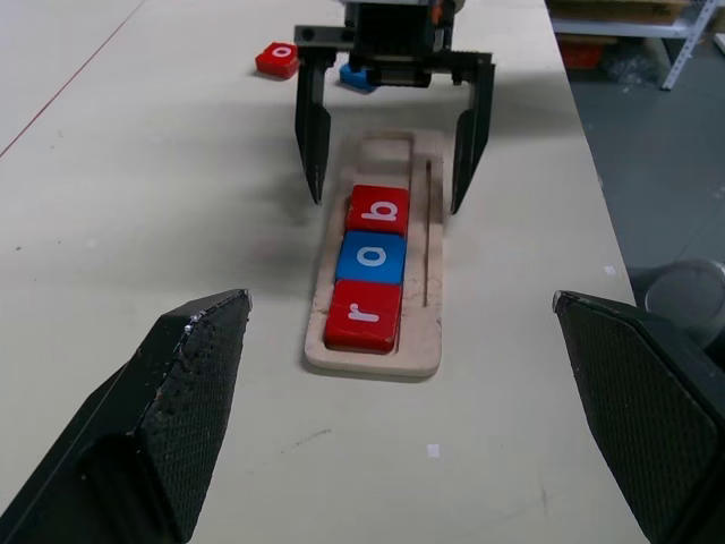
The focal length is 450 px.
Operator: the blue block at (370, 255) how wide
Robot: Somewhere near 3.1 centimeters.
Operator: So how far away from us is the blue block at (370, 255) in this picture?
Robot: Close to 21.7 centimeters.
